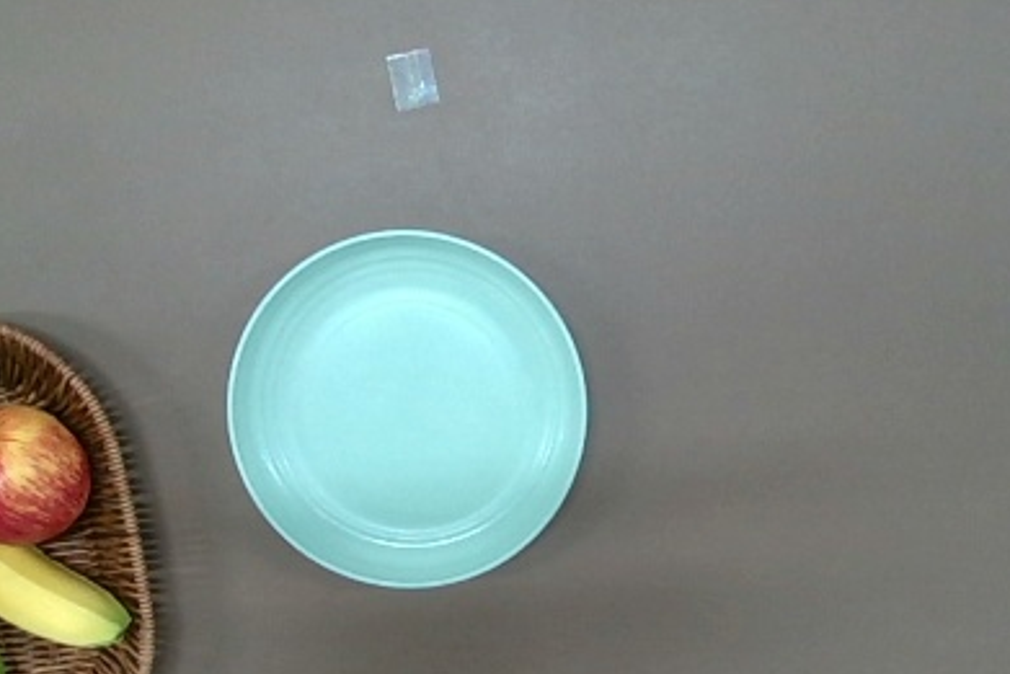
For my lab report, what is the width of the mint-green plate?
0.198 m

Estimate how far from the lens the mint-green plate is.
0.569 m

